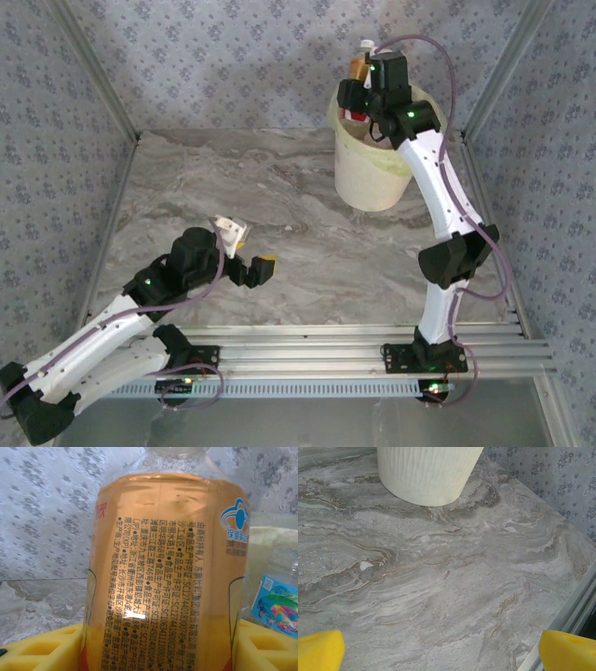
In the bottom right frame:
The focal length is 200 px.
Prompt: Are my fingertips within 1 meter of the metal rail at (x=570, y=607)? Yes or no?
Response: yes

